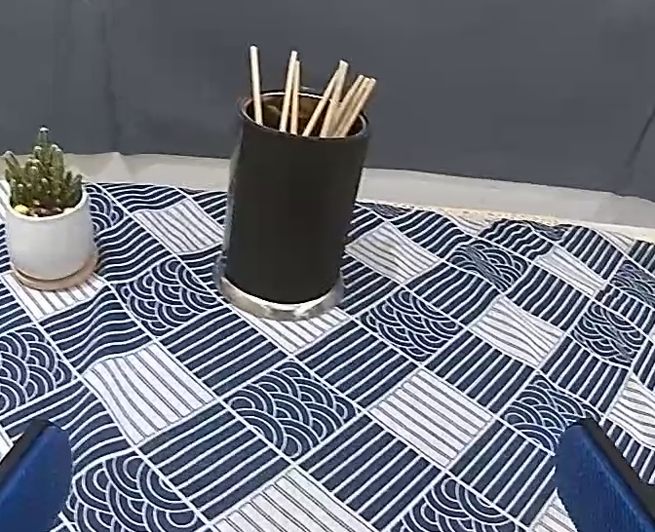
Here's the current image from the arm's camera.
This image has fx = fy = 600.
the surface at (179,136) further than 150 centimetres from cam no
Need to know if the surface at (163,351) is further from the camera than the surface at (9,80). no
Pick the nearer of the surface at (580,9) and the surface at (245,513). the surface at (245,513)
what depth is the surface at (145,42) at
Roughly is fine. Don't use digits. sixty centimetres
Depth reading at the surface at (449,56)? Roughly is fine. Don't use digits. sixty-six centimetres
